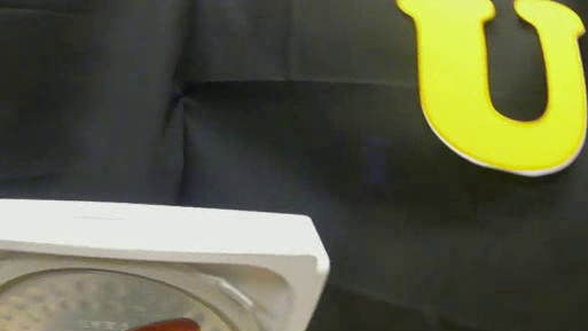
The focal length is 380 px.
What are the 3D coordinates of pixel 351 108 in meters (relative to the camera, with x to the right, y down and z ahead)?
(0.098, -0.103, 0.594)

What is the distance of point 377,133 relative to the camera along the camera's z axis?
569mm

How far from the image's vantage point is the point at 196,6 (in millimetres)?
675

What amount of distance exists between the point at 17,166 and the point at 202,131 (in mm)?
381

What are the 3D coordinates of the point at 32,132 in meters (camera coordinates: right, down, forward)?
(-0.505, -0.088, 0.594)

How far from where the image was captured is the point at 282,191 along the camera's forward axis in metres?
0.628

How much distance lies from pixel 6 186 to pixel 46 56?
32.0cm

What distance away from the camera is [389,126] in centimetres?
56.1

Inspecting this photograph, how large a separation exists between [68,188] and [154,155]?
0.663 ft

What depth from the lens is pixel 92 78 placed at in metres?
0.667

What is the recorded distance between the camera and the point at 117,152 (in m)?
0.647

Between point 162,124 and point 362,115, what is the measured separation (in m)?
0.383

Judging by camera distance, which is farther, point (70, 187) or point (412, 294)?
point (70, 187)

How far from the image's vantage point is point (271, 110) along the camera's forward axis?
2.099 ft

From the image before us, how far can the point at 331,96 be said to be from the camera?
1.995 ft

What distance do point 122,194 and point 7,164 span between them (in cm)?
24.6

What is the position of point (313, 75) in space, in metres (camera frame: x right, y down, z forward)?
(0.043, -0.171, 0.620)

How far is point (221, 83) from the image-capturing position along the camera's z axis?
66.9 centimetres

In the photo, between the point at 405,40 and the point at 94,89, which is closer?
the point at 405,40

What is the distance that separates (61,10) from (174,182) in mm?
496

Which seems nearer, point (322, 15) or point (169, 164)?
point (322, 15)
